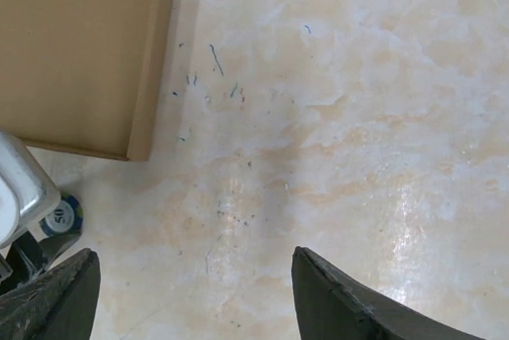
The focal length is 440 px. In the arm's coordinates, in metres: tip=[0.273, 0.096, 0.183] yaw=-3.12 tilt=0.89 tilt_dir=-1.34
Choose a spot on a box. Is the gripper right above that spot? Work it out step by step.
Box: at (38, 36)
Going straight down, the gripper lands at: (257, 223)
Error right in the image ≈ -0.174 m
Error up in the image ≈ 0.146 m
Image right, in the arm's axes = (cos(yaw), sin(yaw)) = (cos(-3.12), sin(-3.12)) = (-1.000, -0.022)
Image up, in the arm's axes = (-sin(yaw), cos(yaw)) = (0.022, -1.000)
Move = error right × image right + error up × image up = -0.174 × (-1.000, -0.022) + 0.146 × (0.022, -1.000) = (0.177, -0.142) m
Goal = tip + move = (0.273, 0.096) + (0.177, -0.142) = (0.450, -0.046) m
Length of the move = √(0.177² + (-0.142)²) = 0.227 m
Lined up (within 0.02 m)? 0.227 ≥ 0.02, so no
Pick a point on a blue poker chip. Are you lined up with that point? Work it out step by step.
Blue poker chip: at (62, 223)
Going straight down, the gripper lands at: (257, 223)
Error right in the image ≈ -0.156 m
Error up in the image ≈ -0.003 m
Image right, in the arm's axes = (cos(yaw), sin(yaw)) = (cos(-3.12), sin(-3.12)) = (-1.000, -0.022)
Image up, in the arm's axes = (-sin(yaw), cos(yaw)) = (0.022, -1.000)
Move = error right × image right + error up × image up = -0.156 × (-1.000, -0.022) + (-0.003) × (0.022, -1.000) = (0.156, 0.006) m
Goal = tip + move = (0.273, 0.096) + (0.156, 0.006) = (0.429, 0.102) m
Length of the move = √(0.156² + 0.006²) = 0.156 m
Lined up (within 0.02 m)? 0.156 ≥ 0.02, so no
